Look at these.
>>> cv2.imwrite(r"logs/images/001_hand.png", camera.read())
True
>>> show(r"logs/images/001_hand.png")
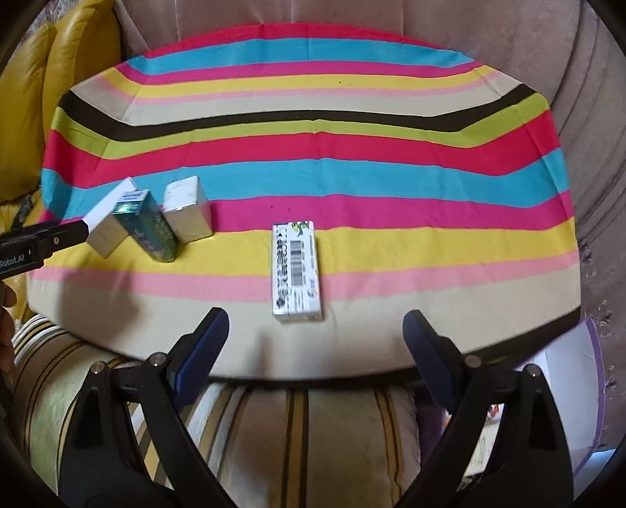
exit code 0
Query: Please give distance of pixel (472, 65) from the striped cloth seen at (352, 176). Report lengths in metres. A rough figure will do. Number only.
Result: 0.46
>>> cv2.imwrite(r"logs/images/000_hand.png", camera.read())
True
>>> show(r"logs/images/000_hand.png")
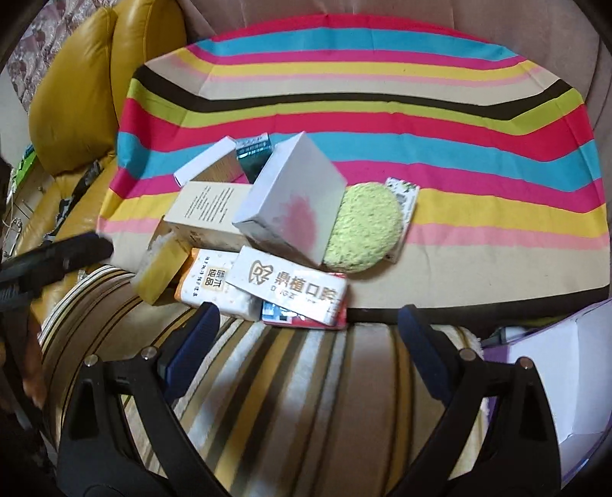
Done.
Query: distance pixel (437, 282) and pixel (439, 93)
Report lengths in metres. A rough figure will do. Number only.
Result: 0.40
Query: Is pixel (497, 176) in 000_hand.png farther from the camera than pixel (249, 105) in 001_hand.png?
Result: no
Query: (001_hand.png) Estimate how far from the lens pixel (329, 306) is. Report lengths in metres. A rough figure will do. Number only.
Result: 0.18
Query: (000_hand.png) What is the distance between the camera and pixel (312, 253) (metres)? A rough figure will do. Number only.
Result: 0.17
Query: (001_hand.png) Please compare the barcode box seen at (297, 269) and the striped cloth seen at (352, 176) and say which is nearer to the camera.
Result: barcode box
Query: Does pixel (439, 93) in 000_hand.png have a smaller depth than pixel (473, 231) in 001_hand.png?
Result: no
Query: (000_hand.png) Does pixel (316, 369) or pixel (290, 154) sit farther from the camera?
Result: pixel (290, 154)
